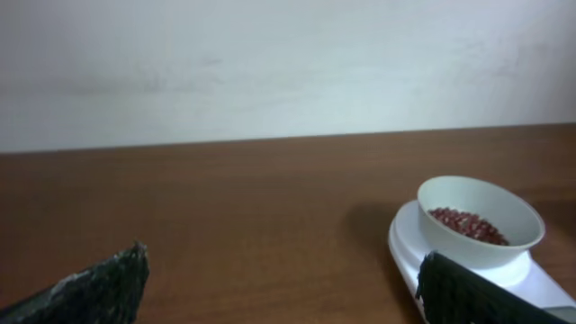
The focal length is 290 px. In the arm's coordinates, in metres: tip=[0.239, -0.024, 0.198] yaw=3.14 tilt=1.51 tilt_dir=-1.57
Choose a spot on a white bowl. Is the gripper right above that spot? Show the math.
White bowl: at (464, 193)
Where the gripper would land: below the image
Error right in the image ~ 0.223 m
Error up in the image ~ 0.233 m
Image right, in the arm's axes = (cos(yaw), sin(yaw)) = (cos(3.14), sin(3.14)) = (-1.000, 0.002)
Image up, in the arm's axes = (-sin(yaw), cos(yaw)) = (-0.002, -1.000)
Move = error right * image right + error up * image up = 0.223 * (-1.000, 0.002) + 0.233 * (-0.002, -1.000) = (-0.223, -0.233) m
New position = tip + move = (0.239, -0.024) + (-0.223, -0.233) = (0.016, -0.257) m
Distance to move = sqrt((-0.223)**2 + (-0.233)**2) = 0.323 m
Lined up (within 0.02 m)? 0.323 >= 0.02, so no
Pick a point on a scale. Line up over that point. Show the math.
Scale: at (520, 277)
Where the gripper would land: below the image
Error right in the image ~ 0.242 m
Error up in the image ~ 0.136 m
Image right, in the arm's axes = (cos(yaw), sin(yaw)) = (cos(3.14), sin(3.14)) = (-1.000, 0.002)
Image up, in the arm's axes = (-sin(yaw), cos(yaw)) = (-0.002, -1.000)
Move = error right * image right + error up * image up = 0.242 * (-1.000, 0.002) + 0.136 * (-0.002, -1.000) = (-0.242, -0.136) m
New position = tip + move = (0.239, -0.024) + (-0.242, -0.136) = (-0.003, -0.160) m
Distance to move = sqrt((-0.242)**2 + (-0.136)**2) = 0.278 m
Lined up before the move (within 0.02 m)? 0.278 >= 0.02, so no
